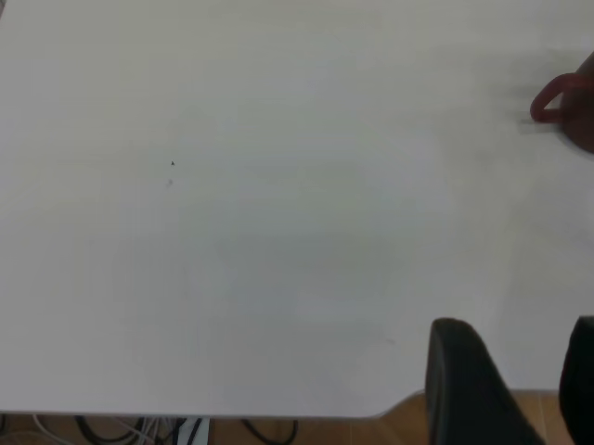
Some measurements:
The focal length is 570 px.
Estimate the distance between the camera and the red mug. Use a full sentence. Relative to the camera, the red mug sits at a depth of 53.4 cm.
